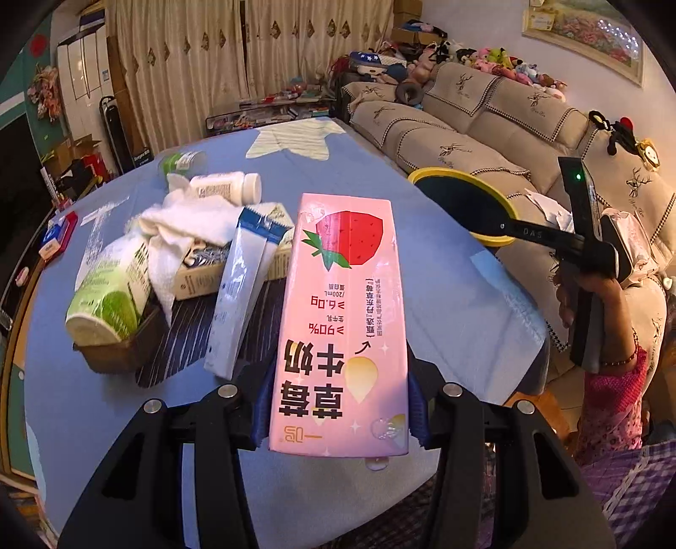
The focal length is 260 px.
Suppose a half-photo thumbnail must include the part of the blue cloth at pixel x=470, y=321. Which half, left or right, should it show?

right

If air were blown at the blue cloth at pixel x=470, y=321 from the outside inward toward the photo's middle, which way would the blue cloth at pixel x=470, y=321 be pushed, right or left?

left

